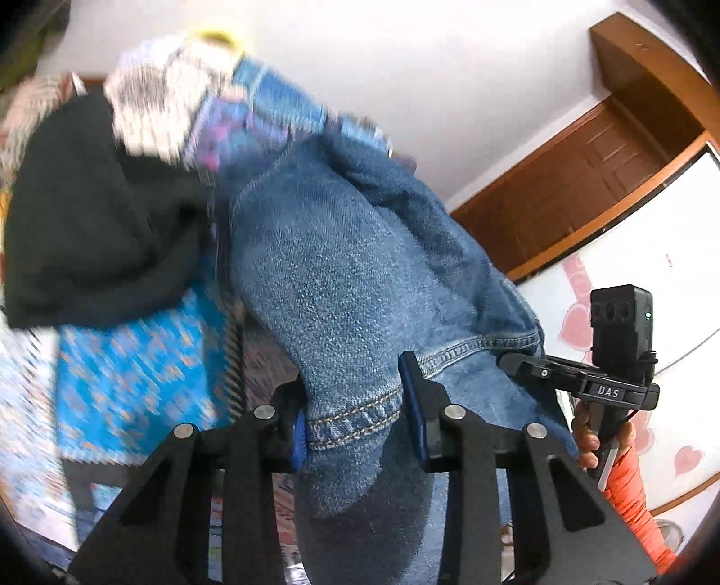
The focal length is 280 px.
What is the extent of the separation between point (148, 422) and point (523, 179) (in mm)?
2376

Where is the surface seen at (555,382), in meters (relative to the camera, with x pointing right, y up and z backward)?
(0.147, -0.069, -0.163)

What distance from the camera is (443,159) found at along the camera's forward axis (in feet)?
5.924

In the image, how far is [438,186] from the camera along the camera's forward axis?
2084 millimetres

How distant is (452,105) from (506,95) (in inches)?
16.19

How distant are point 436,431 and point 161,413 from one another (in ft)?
0.807

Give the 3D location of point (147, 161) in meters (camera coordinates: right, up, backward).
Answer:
(-0.292, 0.178, -0.265)

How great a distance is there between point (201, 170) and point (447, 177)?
6.736 feet

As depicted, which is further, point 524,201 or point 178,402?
point 524,201

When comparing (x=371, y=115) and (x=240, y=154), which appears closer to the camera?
(x=240, y=154)

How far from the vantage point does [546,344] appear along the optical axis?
1.090m

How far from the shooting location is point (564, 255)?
3.412 feet

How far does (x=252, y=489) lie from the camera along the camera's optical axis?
4.8 centimetres

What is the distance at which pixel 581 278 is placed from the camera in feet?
3.200

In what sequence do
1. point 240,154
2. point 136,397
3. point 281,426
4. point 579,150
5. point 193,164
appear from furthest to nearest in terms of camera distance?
point 579,150 > point 240,154 > point 193,164 > point 136,397 > point 281,426

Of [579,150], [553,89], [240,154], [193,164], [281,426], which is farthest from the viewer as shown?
[579,150]

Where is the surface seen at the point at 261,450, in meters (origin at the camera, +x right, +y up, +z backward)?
(-0.027, -0.044, -0.064)

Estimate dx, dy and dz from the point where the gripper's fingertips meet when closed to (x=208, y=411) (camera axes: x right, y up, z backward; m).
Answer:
(-0.139, -0.076, -0.079)

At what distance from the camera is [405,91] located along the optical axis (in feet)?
4.003

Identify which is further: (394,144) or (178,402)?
(394,144)

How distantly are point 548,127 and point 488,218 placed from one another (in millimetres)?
983

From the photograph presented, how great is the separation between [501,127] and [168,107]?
6.628 ft

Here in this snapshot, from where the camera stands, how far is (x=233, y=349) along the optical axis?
0.824 feet

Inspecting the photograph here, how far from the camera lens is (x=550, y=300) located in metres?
1.098

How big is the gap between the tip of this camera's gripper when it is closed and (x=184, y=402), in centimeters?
19.1

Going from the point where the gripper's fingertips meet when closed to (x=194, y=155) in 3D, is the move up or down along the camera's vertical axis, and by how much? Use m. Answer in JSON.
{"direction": "up", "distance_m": 0.235}

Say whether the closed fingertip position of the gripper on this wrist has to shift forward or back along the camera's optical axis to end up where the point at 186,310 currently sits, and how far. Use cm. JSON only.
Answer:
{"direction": "forward", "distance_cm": 11.1}
